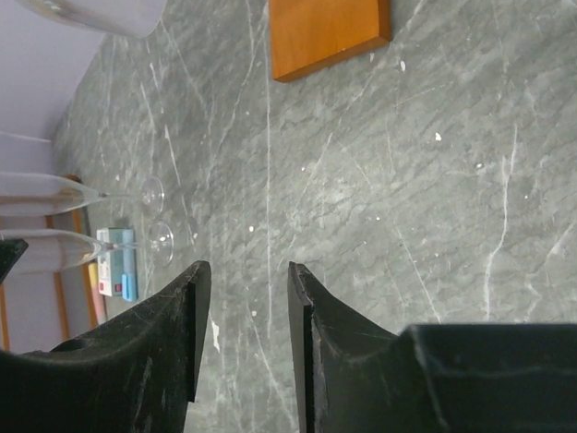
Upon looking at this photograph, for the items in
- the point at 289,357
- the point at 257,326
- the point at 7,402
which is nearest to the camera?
the point at 7,402

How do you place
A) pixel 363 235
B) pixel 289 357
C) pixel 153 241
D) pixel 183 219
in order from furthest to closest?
pixel 153 241, pixel 183 219, pixel 289 357, pixel 363 235

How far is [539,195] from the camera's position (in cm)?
26.4

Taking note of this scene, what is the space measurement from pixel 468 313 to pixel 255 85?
311 millimetres

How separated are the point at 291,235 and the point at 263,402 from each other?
0.191m

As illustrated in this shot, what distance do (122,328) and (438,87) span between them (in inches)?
11.67

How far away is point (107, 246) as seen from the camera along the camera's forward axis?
640mm

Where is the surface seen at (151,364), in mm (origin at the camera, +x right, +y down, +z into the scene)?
(-24, 26, 68)

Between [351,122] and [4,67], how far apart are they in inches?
29.21

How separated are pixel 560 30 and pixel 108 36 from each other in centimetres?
71.6

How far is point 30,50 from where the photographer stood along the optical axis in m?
0.716

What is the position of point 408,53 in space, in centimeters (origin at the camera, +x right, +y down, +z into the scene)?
(9.5, -13.0, 32.3)

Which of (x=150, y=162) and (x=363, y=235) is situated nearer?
(x=363, y=235)

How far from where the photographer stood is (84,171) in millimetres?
807

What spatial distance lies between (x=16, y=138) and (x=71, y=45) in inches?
13.97

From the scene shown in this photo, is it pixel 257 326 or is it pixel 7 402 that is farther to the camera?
pixel 257 326

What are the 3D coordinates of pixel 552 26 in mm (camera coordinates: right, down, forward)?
(165, -119, 258)

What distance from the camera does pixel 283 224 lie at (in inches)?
16.42

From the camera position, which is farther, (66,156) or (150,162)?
(66,156)

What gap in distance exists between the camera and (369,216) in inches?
13.69

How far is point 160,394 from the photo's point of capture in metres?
0.073

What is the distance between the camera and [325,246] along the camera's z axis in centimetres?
38.1

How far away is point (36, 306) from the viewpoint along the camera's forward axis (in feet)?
2.731
